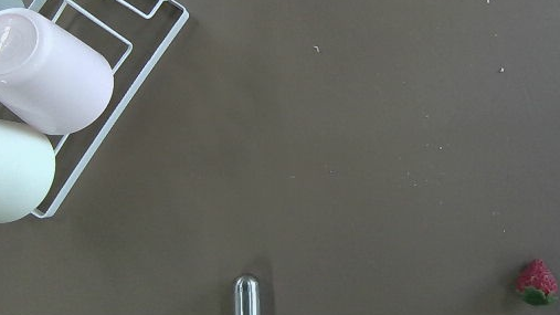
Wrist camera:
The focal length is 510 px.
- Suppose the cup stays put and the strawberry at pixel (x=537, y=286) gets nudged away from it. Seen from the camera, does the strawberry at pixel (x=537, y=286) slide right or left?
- Right
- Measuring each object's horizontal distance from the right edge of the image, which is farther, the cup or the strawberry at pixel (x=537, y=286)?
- The cup
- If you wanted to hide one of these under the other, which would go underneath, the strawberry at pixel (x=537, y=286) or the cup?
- The strawberry
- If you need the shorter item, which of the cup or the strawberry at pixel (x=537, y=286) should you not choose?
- The cup
